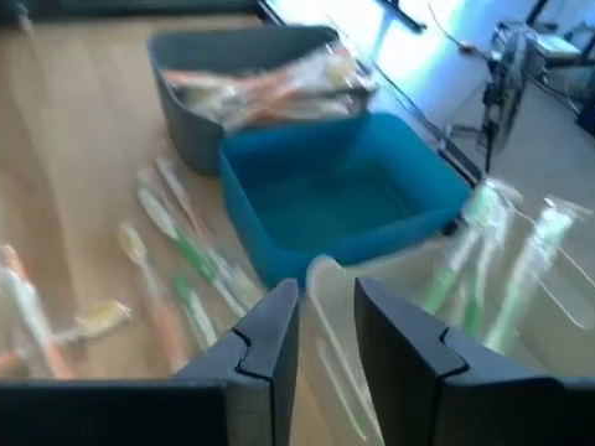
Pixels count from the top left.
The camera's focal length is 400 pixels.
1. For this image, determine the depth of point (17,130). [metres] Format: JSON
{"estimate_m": 0.37}
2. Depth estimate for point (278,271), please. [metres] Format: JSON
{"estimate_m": 0.28}
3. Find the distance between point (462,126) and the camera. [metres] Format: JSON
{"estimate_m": 2.08}
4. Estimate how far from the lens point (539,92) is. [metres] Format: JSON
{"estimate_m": 2.59}
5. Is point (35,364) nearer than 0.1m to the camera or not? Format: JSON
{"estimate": false}
